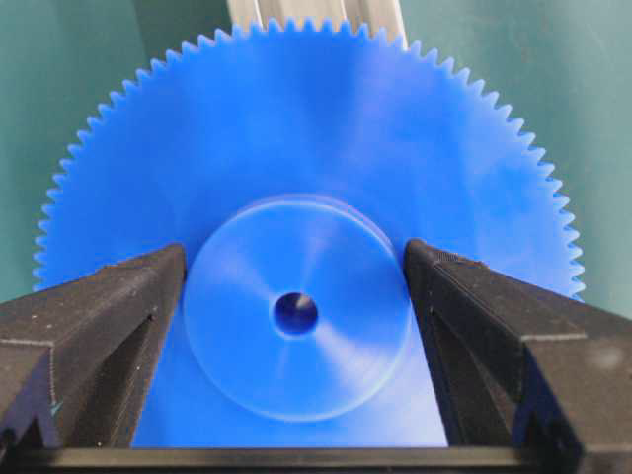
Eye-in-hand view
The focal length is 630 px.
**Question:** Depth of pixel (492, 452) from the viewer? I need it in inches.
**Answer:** 3.3

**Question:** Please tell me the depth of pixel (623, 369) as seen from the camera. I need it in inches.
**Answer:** 3.5

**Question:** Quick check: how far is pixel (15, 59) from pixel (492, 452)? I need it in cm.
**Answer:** 26.2

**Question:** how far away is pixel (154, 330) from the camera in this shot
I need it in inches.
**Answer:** 6.0

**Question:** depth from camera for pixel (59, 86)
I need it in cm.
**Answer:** 27.1

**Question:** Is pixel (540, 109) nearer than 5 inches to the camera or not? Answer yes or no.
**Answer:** no

